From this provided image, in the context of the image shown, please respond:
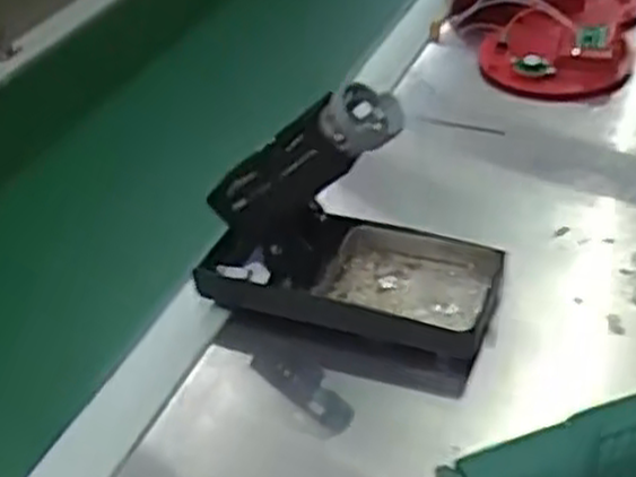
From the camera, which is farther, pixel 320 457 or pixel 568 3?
pixel 568 3

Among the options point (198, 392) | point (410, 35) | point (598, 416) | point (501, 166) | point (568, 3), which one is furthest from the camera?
point (410, 35)

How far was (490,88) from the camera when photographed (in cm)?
73.0

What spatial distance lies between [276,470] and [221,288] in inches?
5.98

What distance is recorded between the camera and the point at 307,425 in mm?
588

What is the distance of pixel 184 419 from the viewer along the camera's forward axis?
1.948ft

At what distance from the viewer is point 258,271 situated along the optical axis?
0.525m

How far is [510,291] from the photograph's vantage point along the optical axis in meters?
0.507

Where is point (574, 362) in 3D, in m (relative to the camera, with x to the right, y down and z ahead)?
(0.141, 0.068, 0.484)

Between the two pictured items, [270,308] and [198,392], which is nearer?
[270,308]

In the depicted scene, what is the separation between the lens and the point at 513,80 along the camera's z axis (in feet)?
2.389

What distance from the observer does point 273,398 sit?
22.99 inches

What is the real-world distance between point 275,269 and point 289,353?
0.050 m

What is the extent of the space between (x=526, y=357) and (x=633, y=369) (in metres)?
0.057

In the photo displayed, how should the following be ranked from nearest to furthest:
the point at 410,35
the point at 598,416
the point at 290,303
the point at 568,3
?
the point at 598,416
the point at 290,303
the point at 568,3
the point at 410,35

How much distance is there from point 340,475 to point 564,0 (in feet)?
1.592

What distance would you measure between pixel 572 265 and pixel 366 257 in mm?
123

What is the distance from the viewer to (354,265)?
537 mm

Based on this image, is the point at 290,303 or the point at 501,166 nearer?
the point at 290,303

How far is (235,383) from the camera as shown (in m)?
0.583

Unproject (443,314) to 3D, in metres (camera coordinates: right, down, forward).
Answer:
(0.070, 0.042, 0.492)

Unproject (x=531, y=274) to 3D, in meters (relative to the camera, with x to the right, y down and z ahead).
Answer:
(0.125, 0.021, 0.519)

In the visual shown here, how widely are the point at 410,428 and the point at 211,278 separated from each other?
0.153m
